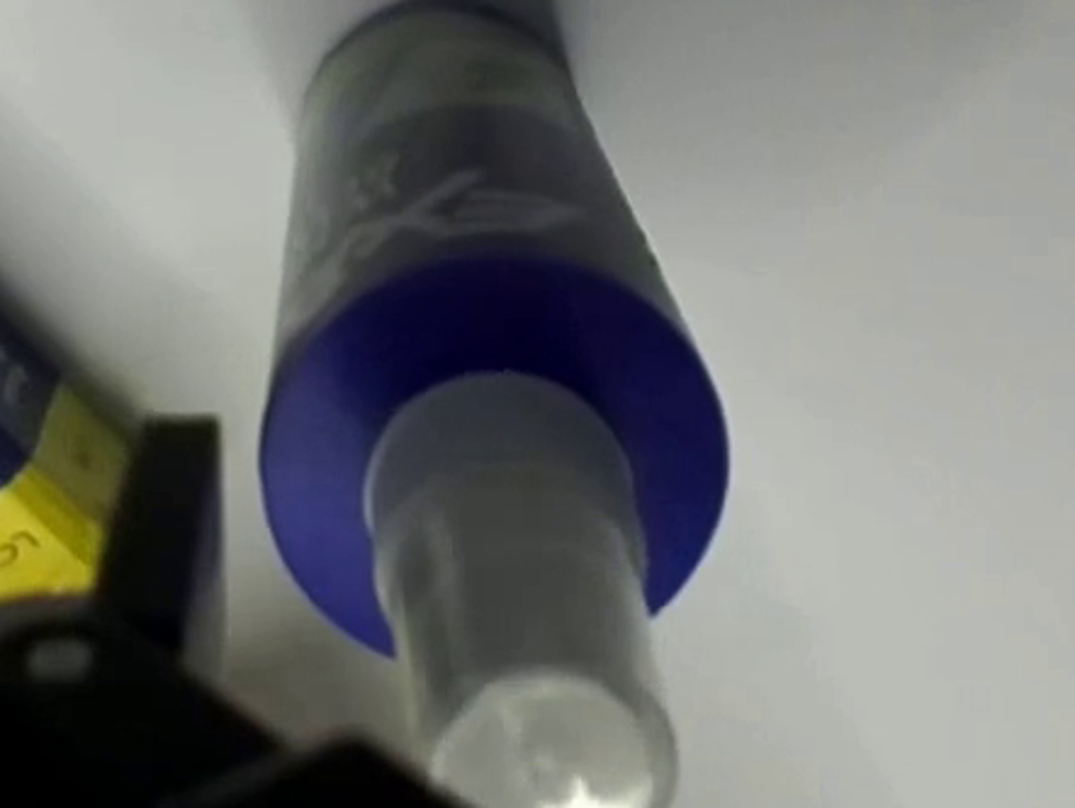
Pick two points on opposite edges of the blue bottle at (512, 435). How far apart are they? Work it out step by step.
True span ~ 4.3 cm
Endpoints: (268, 405), (726, 463)
Span in the image = sqrt((726 - 268)**2 + (463 - 405)**2) = 462 px
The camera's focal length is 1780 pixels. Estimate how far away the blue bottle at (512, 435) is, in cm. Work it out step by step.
Depth = focal length * true span / span in the image = 1780 * 4.3 / 462 = 16.6 cm
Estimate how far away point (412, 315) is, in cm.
16.7
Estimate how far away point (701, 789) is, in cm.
36.6
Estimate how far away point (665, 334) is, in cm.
16.4
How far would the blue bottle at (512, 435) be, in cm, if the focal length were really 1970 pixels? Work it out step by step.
Depth = focal length * true span / span in the image = 1970 * 4.3 / 462 = 18.3 cm
